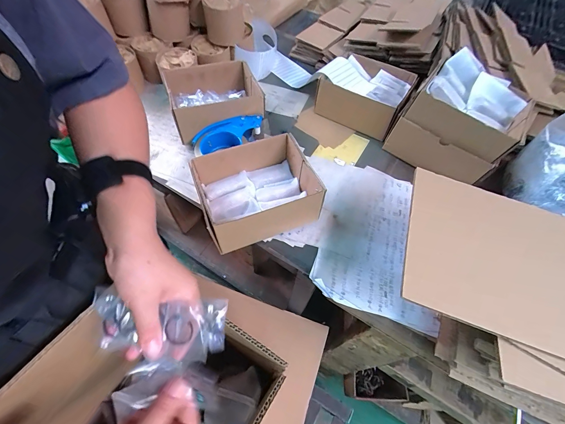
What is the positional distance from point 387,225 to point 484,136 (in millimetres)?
224

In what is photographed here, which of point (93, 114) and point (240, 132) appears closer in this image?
point (93, 114)

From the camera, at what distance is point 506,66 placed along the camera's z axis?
613mm

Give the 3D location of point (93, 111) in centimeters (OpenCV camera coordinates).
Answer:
(-19.3, -10.3, 28.1)

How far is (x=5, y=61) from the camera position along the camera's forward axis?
6.89 inches

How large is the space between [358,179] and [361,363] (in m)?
0.428

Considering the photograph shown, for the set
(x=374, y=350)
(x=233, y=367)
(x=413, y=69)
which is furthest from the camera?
(x=413, y=69)

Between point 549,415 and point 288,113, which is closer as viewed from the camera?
point 549,415

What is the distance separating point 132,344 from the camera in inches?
10.97

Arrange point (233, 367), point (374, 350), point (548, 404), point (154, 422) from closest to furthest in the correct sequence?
point (154, 422)
point (548, 404)
point (233, 367)
point (374, 350)

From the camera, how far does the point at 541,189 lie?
497 millimetres

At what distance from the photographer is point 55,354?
0.328 m

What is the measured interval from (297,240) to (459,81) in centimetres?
44.1

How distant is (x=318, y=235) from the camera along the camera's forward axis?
0.491 metres

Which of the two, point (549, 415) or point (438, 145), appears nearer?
point (549, 415)

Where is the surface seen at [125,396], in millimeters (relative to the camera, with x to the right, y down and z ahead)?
(-253, 298, 445)

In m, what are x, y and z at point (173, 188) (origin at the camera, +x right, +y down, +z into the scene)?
(-0.209, -0.046, 0.529)

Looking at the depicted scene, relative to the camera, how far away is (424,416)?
820mm

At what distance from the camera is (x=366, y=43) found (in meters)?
0.673

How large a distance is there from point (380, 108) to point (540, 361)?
47.2 cm

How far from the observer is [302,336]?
0.639 m

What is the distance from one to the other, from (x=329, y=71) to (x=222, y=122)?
326mm

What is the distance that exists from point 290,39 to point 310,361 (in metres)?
0.875
